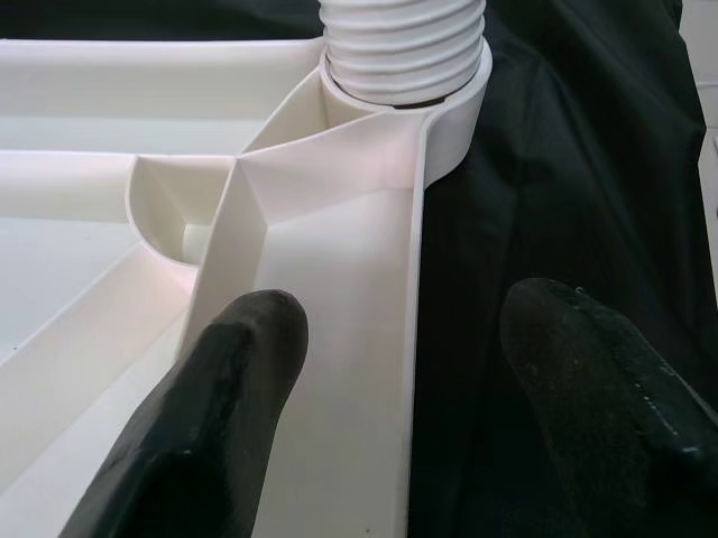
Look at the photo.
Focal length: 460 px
Operator: quick q: the surface at x=344, y=231 farther from cam than the surface at x=285, y=365?
Robot: Yes.
Operator: How far away does the surface at x=571, y=295 sit from the point where this was shot (cm)? Reply in plain English.
Robot: From the viewpoint of this photo, the surface at x=571, y=295 is 8.3 centimetres away.
Operator: Estimate the distance between the camera and the surface at x=237, y=305. [cm] Reply in plain English.
Robot: The depth at the surface at x=237, y=305 is 8.8 centimetres.
